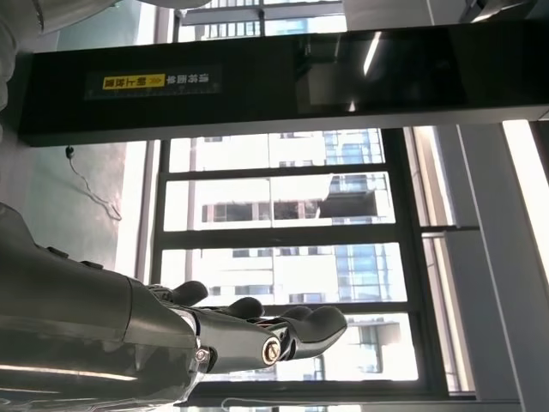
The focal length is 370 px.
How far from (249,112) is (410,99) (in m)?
0.214

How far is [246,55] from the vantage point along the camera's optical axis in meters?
0.518

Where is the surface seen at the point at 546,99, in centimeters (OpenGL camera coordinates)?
(35.2, 13.9, -50.4)

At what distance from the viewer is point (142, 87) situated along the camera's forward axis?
1.658 feet

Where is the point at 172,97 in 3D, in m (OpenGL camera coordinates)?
(-0.140, 0.149, -0.500)

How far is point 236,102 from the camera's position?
49.8cm

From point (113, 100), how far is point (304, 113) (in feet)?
0.870

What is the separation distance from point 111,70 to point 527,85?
56.8 cm

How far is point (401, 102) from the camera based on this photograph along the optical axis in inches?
19.78

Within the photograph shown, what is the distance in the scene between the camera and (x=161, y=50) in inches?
20.55

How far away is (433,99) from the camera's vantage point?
50.4 cm

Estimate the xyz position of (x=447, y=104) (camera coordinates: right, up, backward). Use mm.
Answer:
(226, 134, -502)

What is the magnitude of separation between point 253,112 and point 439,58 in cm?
26.7

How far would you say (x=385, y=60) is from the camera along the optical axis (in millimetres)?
521

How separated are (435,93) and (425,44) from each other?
3.15 inches

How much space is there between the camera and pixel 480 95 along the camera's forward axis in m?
0.506

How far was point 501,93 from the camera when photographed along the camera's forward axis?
0.506 m
